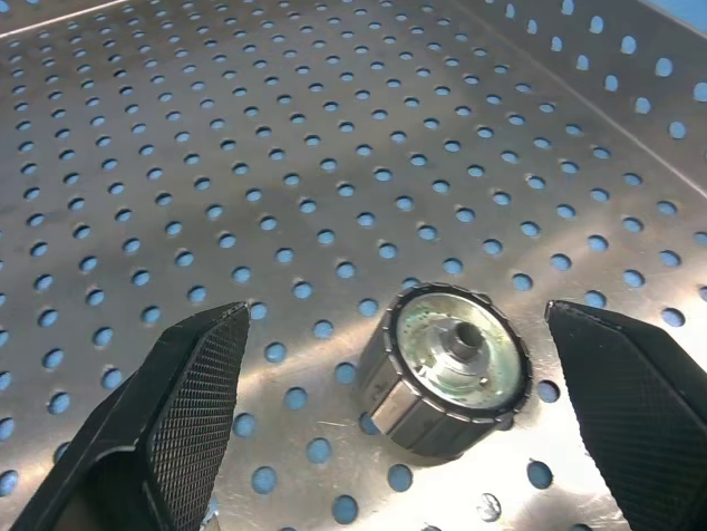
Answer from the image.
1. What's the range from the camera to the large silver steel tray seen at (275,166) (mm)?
It's roughly 209 mm from the lens.
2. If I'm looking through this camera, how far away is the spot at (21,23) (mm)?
Maybe 275 mm.
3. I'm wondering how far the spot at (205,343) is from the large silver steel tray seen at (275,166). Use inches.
roughly 5.8 in
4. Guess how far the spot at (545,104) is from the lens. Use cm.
I'd estimate 22.9 cm.
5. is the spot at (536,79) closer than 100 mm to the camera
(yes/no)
no
